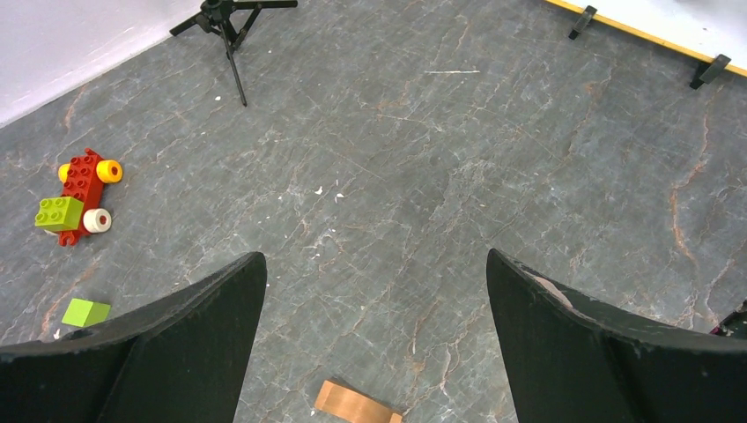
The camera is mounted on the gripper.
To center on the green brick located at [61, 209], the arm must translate left.
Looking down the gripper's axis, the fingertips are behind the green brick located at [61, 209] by 18.0 centimeters.
